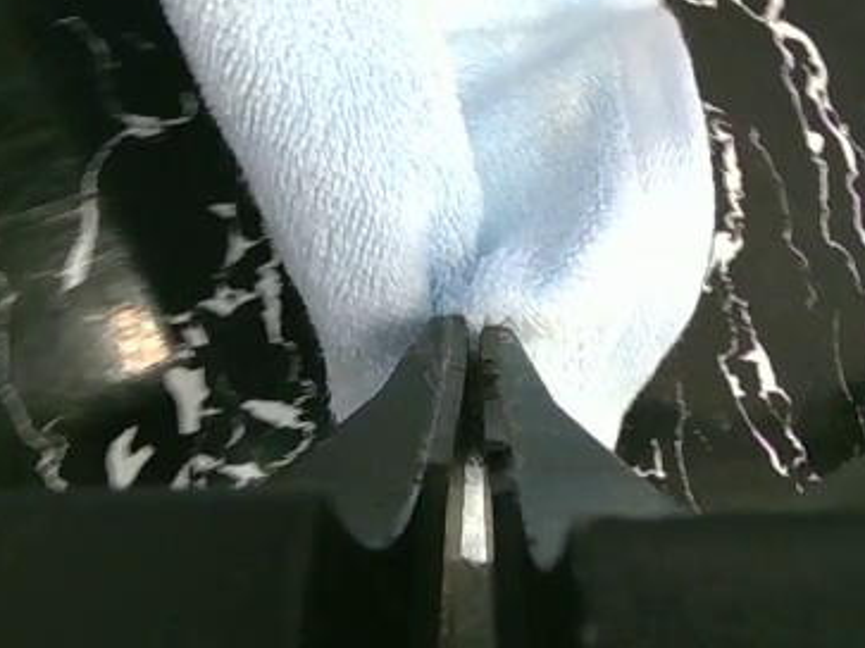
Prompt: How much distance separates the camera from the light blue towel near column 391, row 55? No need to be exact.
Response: In this image, the depth of the light blue towel is roughly 6 inches.

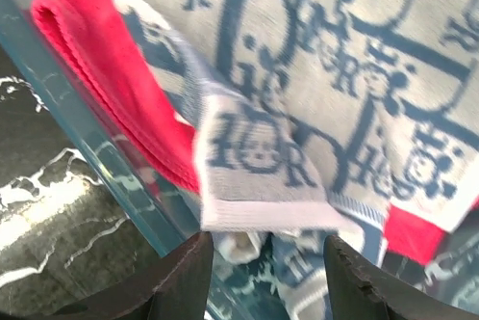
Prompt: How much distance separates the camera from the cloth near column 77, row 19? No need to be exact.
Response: In this image, the depth of the cloth near column 77, row 19 is roughly 7 inches.

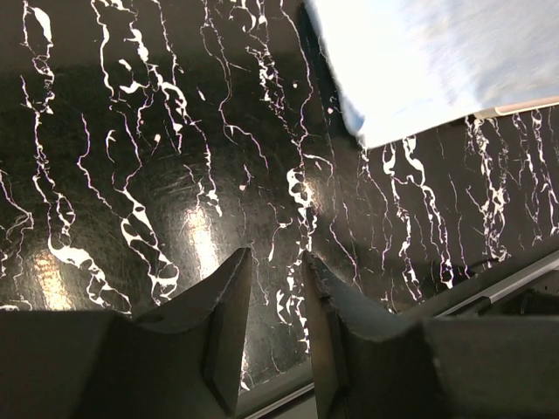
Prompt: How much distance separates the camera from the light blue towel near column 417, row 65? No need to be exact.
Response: In this image, the depth of the light blue towel is roughly 15 inches.

